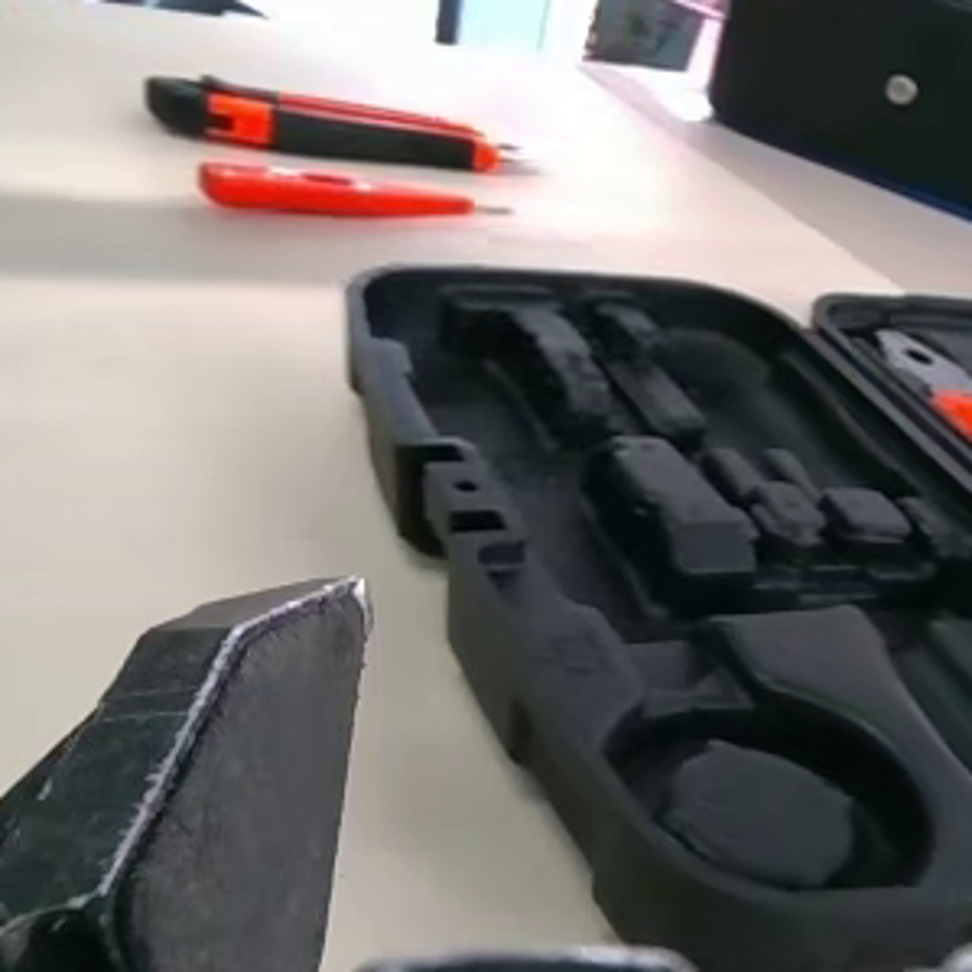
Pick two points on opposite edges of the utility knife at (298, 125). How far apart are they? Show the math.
Actual size ≈ 13.8 cm
Edge pixels: (145, 99), (500, 160)
Apparent size = √((500 - 145)² + (160 - 99)²) = 360 px
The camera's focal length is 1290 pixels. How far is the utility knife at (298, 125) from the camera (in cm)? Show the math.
Distance from the camera = focal length × actual size / apparent size = 1290 × 13.8 / 360 = 49.5 cm
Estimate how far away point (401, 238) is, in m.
0.457
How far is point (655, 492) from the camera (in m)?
0.286
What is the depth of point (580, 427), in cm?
32.3
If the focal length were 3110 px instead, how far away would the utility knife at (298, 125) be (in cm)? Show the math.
Distance from the camera = focal length × actual size / apparent size = 3110 × 13.8 / 360 = 119.2 cm
